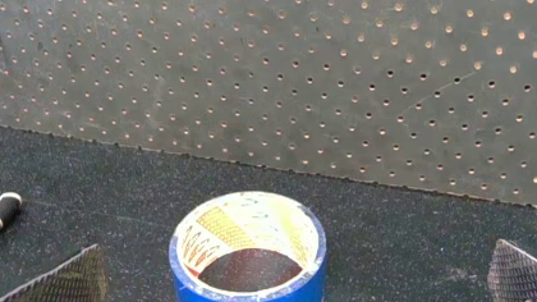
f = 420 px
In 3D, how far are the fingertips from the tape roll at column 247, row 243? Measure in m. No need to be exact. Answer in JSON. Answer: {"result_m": 0.21}
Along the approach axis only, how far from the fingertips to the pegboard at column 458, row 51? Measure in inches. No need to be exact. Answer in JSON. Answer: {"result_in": 9}
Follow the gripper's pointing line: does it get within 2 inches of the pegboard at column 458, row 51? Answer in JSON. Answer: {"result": false}
